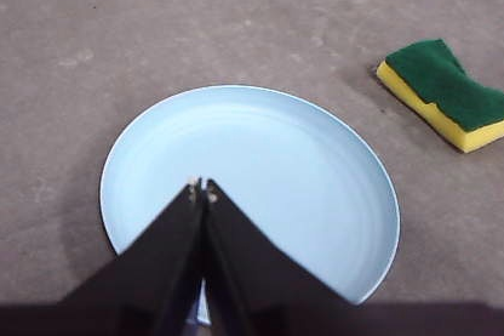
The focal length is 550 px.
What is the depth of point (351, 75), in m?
0.518
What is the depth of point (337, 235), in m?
0.376
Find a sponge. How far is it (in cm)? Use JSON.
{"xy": [471, 115], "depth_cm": 44.1}
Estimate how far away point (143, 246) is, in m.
0.095
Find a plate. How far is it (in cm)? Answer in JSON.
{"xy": [261, 141], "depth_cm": 43.6}
